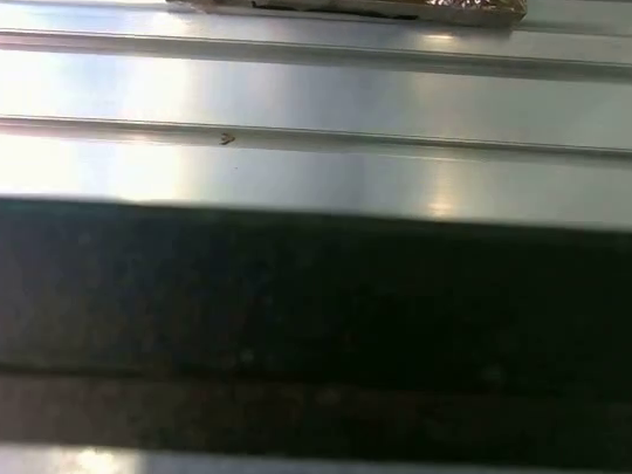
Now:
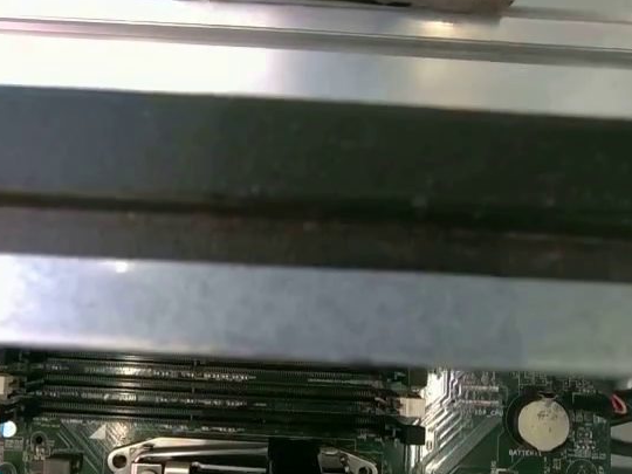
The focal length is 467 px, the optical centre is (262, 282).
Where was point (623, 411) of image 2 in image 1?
out of view
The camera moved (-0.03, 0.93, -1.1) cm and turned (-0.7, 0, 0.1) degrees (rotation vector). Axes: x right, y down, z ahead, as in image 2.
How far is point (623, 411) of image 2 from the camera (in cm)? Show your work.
Match in image 1: out of view, so can't triangulate
Depth ≈ 16.1 cm
